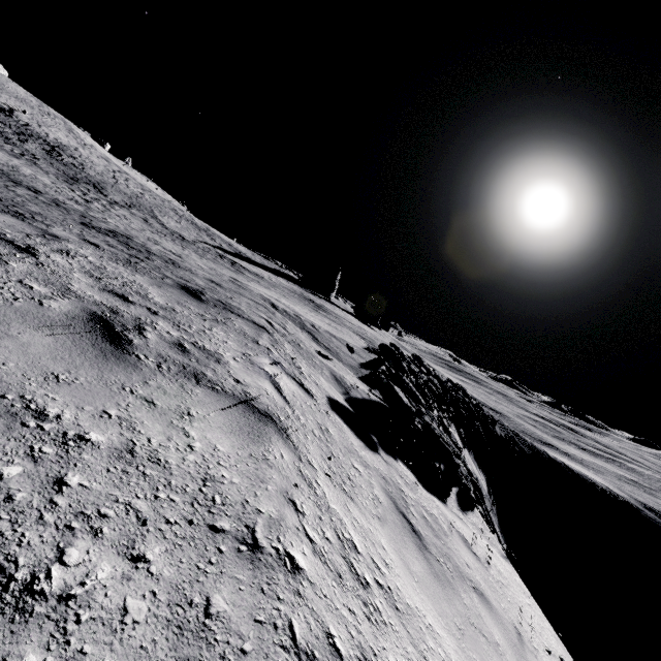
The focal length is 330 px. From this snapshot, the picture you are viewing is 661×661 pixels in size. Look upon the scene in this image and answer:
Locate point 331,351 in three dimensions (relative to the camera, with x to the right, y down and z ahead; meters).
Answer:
(0.02, 0.81, 12.61)

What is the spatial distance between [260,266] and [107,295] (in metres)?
45.2

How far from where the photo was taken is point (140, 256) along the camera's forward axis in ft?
28.7

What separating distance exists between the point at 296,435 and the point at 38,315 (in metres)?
2.55

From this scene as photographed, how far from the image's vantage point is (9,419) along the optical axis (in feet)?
5.48

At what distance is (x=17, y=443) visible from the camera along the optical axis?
1.57 m

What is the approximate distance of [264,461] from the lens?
2461 mm

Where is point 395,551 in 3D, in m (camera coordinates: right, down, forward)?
(0.70, 2.38, 3.56)

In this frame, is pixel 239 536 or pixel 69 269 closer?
pixel 239 536

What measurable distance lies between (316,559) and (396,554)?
6.41ft

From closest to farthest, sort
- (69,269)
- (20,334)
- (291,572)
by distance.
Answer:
(291,572), (20,334), (69,269)

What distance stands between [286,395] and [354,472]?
4.37ft

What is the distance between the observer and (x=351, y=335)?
19016 millimetres

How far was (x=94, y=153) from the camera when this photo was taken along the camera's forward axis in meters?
51.0

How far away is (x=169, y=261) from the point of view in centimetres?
1091

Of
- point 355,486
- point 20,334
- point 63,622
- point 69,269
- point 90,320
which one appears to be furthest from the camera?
point 69,269

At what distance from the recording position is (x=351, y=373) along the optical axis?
11.3 meters

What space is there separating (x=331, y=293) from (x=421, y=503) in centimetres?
5778

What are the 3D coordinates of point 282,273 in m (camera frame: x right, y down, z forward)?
(-8.38, -10.01, 57.69)

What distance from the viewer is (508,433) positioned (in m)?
40.9

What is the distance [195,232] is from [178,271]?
35.9m

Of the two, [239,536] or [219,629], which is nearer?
[219,629]

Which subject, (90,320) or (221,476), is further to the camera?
(90,320)
